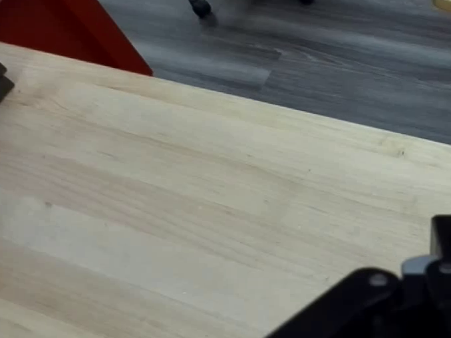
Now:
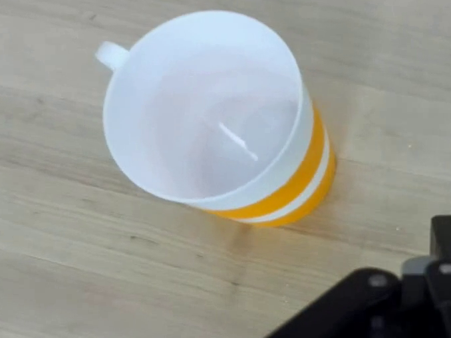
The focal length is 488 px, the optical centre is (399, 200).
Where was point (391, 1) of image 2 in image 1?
out of view
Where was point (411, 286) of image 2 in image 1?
on the gripper
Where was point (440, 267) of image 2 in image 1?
on the gripper
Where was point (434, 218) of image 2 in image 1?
on the gripper
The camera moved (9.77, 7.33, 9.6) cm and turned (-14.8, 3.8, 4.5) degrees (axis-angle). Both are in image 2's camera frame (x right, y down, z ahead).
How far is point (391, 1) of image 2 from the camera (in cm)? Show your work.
Match in image 1: out of view, so can't triangulate
Depth by eye ≈ 27.3 cm
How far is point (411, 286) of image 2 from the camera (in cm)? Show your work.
Match in image 1: it moves with the camera, so can't triangulate
Depth by eye ≈ 12.7 cm
